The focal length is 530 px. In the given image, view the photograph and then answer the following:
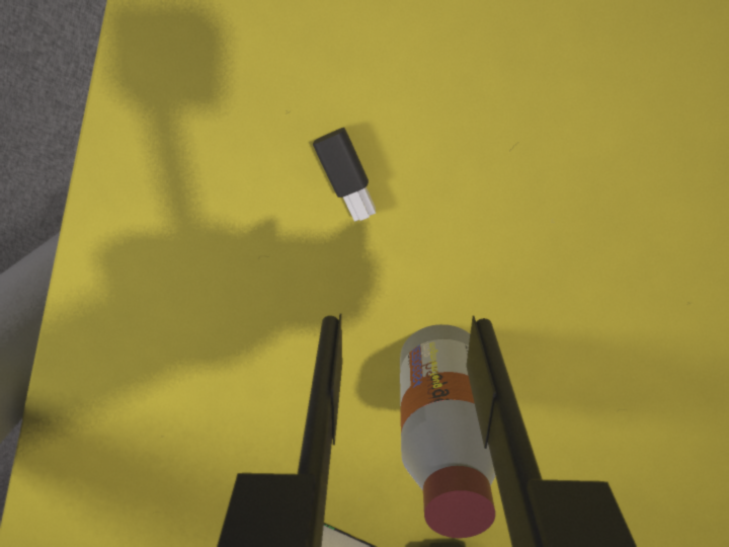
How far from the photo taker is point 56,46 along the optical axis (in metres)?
1.088

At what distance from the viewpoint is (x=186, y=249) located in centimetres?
29.6

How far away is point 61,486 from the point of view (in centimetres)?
39.4

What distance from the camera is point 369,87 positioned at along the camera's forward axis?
25.1cm

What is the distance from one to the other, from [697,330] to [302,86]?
256 millimetres

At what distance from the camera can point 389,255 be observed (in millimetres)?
291

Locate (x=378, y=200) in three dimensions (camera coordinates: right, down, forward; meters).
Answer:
(0.007, -0.038, 0.276)

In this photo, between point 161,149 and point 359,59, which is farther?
point 161,149

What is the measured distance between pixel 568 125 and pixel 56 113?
121.3 cm

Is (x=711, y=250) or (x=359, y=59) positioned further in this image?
(x=711, y=250)

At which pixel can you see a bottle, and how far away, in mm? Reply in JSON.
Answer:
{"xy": [444, 433], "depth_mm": 240}

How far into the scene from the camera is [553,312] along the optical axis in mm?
303

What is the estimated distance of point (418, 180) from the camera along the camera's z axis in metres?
0.270

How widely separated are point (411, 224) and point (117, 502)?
31.2 centimetres

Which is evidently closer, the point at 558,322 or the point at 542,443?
the point at 558,322

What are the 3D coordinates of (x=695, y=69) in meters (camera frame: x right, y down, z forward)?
(0.149, -0.092, 0.240)

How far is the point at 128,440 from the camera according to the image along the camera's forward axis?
36.8cm

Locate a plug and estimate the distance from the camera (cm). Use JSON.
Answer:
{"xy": [345, 172], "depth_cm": 25.7}

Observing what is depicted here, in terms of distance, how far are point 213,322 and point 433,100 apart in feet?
0.586
